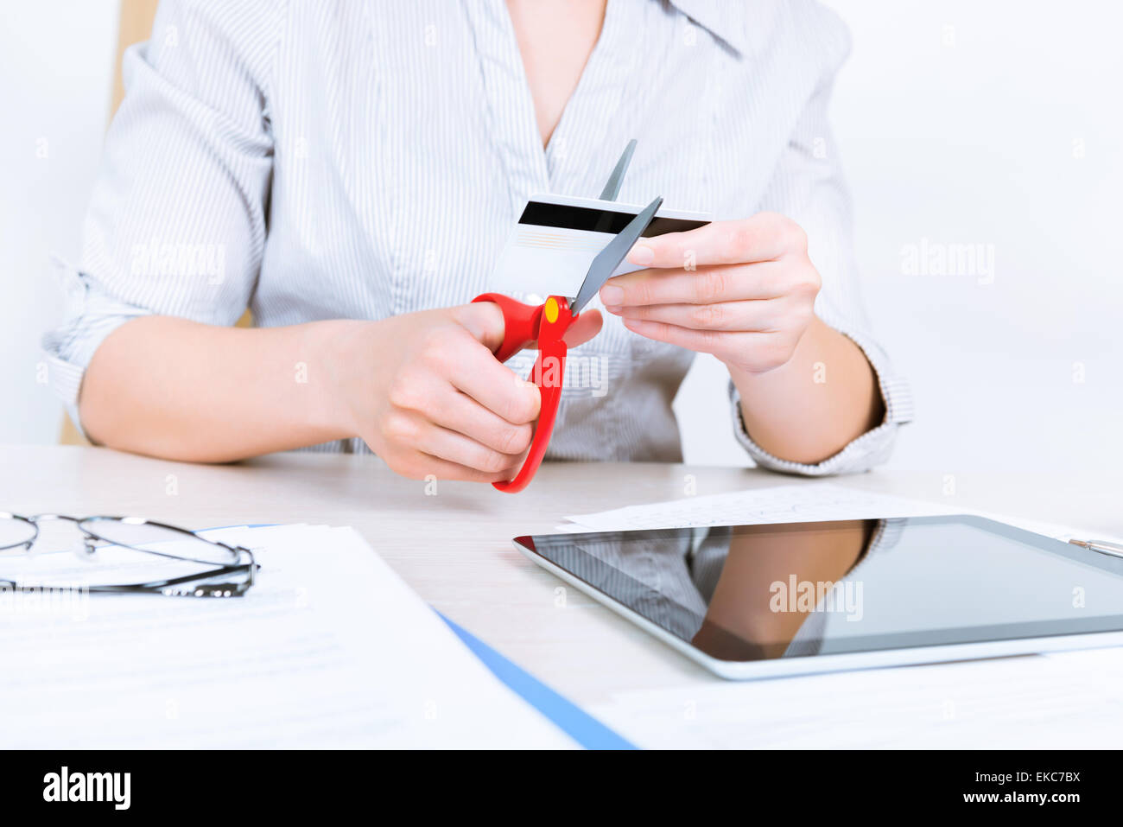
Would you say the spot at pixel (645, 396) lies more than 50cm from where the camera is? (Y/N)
Y
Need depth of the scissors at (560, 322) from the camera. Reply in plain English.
Maybe 45.9cm.
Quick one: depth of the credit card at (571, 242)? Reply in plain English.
I'd estimate 42.0cm.
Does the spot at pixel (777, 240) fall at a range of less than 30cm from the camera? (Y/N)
N
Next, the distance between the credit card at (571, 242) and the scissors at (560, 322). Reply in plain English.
I get 4.8cm.
